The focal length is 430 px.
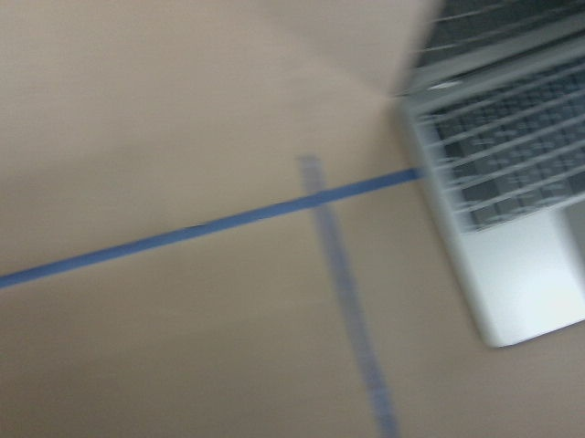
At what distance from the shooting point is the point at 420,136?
1.099 feet

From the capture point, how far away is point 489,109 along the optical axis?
0.332 metres

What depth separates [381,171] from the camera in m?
0.335

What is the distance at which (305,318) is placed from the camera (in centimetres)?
33.8

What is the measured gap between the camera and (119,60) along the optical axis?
1.137 feet

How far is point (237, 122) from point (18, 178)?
18.5cm

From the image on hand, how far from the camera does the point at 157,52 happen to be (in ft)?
1.135

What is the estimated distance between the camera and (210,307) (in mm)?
340

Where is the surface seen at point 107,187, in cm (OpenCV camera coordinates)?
(-15.0, -2.8, 34.5)

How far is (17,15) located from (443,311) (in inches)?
16.66

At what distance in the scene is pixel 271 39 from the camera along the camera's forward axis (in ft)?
1.124

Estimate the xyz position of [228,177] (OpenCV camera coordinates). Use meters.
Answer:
(-0.051, -0.035, 0.342)

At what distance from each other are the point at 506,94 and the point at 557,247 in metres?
0.126

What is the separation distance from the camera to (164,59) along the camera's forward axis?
34.6 cm

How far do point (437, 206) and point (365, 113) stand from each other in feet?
0.306

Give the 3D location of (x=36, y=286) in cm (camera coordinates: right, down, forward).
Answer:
(-20.9, 5.3, 34.5)

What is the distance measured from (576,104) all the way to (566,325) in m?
0.173

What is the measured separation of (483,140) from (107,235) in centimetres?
30.9
